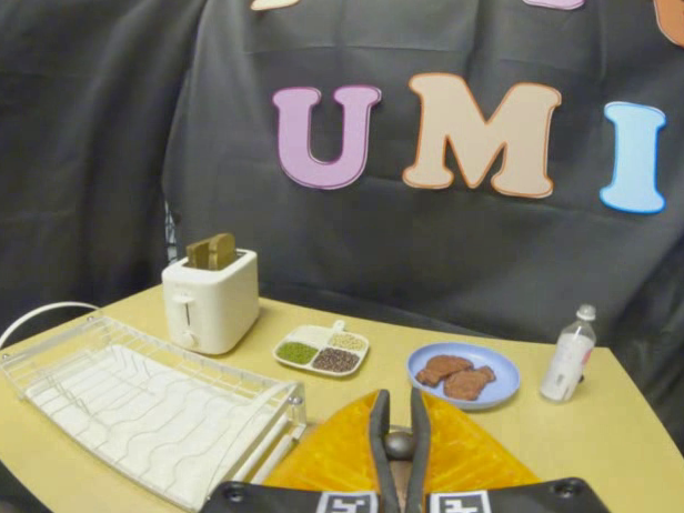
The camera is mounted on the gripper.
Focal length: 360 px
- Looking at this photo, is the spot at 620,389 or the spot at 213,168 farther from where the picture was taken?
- the spot at 213,168
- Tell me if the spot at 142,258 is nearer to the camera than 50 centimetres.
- no
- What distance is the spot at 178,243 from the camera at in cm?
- about 117.9 centimetres
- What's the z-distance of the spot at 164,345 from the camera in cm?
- about 51.2 centimetres
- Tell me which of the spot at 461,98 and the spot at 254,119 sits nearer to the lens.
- the spot at 461,98
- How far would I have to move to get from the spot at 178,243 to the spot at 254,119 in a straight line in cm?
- about 54.7 centimetres
